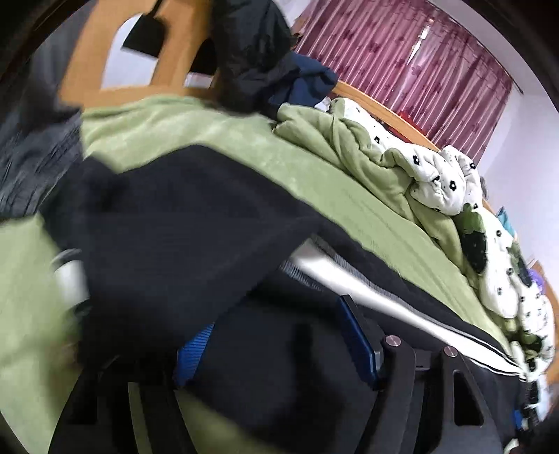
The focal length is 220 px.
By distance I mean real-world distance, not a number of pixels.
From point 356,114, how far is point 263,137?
363mm

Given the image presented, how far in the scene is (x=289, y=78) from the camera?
54.0cm

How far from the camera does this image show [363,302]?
6.86 inches

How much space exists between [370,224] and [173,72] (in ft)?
1.760

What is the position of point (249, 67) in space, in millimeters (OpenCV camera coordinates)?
(-67, -448, 413)

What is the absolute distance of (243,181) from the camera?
0.775ft

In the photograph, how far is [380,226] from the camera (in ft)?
1.166

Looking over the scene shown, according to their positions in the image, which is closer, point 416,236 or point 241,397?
point 241,397

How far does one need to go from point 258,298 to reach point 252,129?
44.5 cm

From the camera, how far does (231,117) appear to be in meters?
0.478

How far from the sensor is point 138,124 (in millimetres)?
260

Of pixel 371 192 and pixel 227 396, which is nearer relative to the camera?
pixel 227 396

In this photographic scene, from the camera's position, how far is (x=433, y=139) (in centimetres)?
153.4

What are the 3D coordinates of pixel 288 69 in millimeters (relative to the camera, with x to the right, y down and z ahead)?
(38, -507, 481)

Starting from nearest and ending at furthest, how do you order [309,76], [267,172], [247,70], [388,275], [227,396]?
1. [227,396]
2. [388,275]
3. [267,172]
4. [247,70]
5. [309,76]

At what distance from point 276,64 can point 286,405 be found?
2.244 ft

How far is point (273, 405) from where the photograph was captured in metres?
0.100
